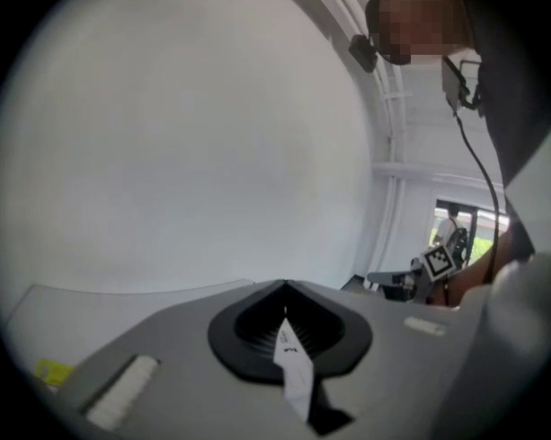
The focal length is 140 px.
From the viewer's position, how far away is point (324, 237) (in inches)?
34.46

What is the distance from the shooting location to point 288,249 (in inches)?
25.84

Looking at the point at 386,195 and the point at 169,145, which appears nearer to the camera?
the point at 169,145

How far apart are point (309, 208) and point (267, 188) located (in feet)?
0.994

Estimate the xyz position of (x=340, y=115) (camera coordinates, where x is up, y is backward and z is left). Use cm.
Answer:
(71.9, -72.5, -43.4)

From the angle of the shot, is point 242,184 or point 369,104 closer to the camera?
point 242,184

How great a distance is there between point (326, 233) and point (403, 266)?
4.950 ft

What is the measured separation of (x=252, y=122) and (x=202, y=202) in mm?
295

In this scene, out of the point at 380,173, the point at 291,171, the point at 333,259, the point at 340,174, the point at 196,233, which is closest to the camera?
the point at 196,233

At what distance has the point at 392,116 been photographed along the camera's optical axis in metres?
1.052

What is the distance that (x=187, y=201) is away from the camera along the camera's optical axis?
0.321m

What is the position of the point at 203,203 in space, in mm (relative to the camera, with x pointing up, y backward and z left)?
(45, -351, 199)

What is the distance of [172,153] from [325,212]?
80.3 cm

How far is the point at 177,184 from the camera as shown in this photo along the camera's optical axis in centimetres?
29.5

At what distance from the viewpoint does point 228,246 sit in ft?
1.420

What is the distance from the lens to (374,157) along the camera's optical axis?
148.3 cm

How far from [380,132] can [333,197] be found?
1.672 meters

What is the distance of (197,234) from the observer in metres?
0.356

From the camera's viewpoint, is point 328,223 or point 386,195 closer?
point 328,223

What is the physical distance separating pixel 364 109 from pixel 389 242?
5.301 ft

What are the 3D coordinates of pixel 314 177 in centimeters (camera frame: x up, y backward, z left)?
(22.2, -66.5, -19.9)

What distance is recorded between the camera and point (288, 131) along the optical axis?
1.589ft

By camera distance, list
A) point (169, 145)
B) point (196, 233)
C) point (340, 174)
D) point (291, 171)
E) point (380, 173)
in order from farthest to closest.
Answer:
point (380, 173) → point (340, 174) → point (291, 171) → point (196, 233) → point (169, 145)
